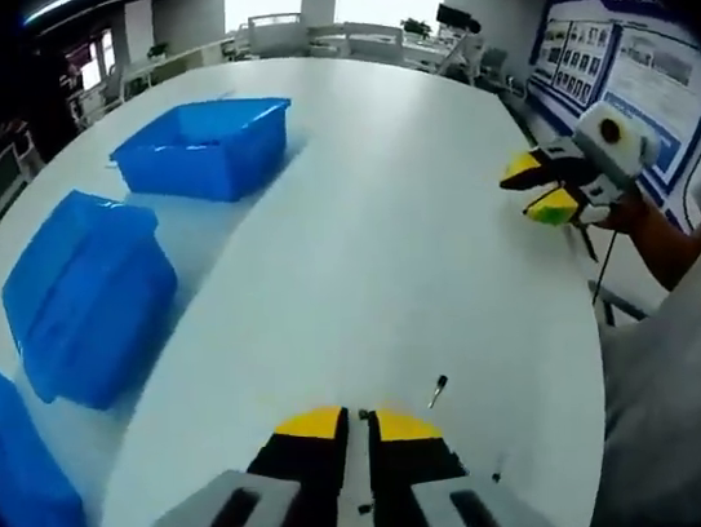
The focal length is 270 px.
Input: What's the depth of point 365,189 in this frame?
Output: Its depth is about 8.9 in.
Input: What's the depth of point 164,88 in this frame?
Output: Its depth is about 22.4 in.
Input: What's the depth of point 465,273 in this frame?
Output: Its depth is about 7.0 in.
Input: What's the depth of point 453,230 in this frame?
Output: Its depth is about 8.0 in.
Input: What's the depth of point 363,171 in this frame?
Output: Its depth is about 9.6 in.
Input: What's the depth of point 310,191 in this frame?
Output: Its depth is about 8.6 in.
